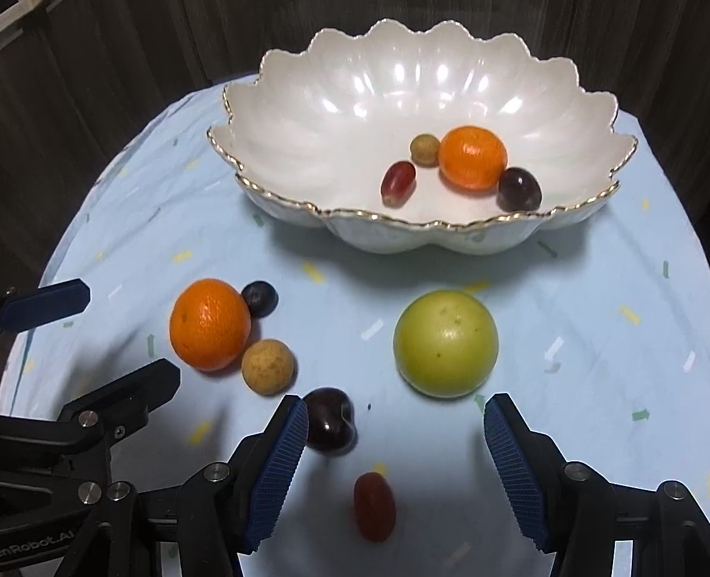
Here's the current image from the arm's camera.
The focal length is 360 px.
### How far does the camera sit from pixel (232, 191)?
Around 263 mm

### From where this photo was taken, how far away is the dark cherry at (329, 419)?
Around 146 mm

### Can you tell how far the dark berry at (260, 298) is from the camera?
Around 198 mm

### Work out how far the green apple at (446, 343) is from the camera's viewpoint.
Around 138 mm

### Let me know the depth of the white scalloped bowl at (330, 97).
Around 292 mm

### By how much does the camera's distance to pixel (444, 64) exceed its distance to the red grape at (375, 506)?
Around 159 mm

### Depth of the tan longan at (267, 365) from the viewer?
Around 164 mm

